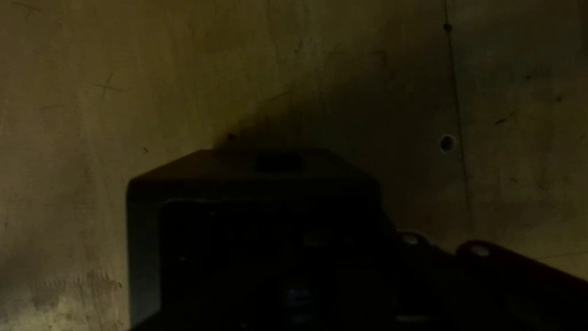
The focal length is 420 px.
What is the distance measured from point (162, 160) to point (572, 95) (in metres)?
0.252

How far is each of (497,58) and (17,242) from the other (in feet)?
1.057

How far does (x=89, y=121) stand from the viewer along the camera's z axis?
10.26 inches

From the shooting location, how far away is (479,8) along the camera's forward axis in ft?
0.839

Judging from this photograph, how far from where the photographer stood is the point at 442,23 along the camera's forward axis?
25.6 centimetres

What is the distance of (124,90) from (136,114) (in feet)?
0.053

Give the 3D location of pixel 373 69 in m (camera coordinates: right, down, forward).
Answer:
(0.048, -0.058, 0.259)

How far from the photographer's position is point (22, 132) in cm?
26.1

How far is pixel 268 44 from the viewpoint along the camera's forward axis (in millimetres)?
257

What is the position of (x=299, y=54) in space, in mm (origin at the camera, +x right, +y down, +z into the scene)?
(3, -67, 257)

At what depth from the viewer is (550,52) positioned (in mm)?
258

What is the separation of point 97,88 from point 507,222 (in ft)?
0.877

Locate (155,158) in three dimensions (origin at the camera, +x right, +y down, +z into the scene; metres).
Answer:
(-0.087, -0.004, 0.263)

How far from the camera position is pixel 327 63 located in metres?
0.258

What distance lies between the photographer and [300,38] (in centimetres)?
25.6

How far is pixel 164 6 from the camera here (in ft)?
0.833

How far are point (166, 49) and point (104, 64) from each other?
4.0cm

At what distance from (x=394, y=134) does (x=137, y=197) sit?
6.91 inches
